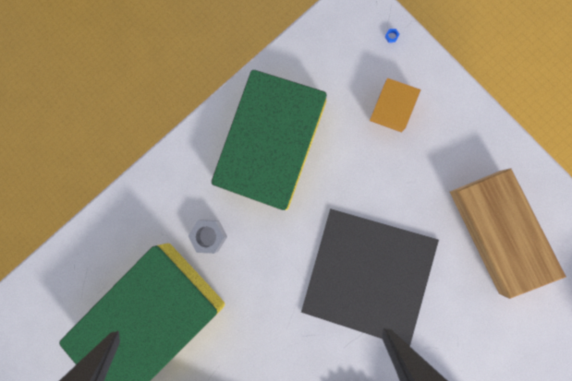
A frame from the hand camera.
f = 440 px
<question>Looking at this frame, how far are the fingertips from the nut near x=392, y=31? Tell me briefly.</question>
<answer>Close to 276 millimetres.</answer>
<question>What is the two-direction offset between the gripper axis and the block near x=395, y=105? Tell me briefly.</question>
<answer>109 millimetres right and 62 millimetres up.</answer>
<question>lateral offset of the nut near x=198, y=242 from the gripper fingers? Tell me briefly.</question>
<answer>Probably 42 millimetres left.</answer>
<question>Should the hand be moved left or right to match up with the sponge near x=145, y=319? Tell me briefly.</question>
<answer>Left, as far as I can tell.</answer>
